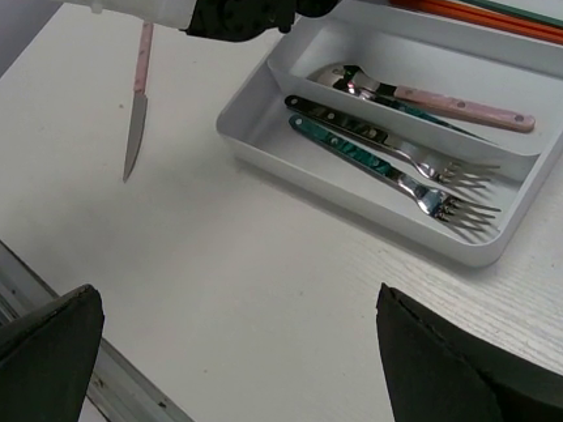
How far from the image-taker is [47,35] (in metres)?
0.733

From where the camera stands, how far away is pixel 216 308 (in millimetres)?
441

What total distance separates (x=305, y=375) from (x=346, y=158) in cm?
19.2

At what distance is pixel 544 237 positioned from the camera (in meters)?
0.378

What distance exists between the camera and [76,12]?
73.3cm

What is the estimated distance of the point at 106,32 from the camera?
68.5 centimetres

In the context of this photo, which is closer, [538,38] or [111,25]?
[538,38]

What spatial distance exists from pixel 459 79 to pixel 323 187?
15.5cm

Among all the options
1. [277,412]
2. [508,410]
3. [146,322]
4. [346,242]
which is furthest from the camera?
[146,322]

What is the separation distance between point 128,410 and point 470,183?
34.1 cm

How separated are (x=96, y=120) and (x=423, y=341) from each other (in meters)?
0.579

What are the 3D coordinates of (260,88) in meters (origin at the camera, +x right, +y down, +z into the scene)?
(-0.021, -0.119, 0.507)

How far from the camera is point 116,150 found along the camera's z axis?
57.4cm

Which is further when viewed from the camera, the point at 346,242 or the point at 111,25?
the point at 111,25

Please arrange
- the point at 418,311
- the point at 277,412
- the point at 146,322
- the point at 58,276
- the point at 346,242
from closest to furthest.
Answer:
1. the point at 418,311
2. the point at 277,412
3. the point at 346,242
4. the point at 146,322
5. the point at 58,276

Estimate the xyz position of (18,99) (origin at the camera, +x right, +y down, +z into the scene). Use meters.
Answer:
(-0.358, -0.151, 0.688)

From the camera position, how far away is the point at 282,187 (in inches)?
18.70

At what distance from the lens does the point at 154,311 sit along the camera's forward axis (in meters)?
0.460

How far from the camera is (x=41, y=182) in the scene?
1.953 feet

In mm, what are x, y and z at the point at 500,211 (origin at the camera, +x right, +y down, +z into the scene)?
(165, 0, 391)

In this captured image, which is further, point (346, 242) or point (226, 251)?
point (226, 251)

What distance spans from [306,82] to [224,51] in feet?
0.490

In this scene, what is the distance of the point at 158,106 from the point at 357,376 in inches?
14.70
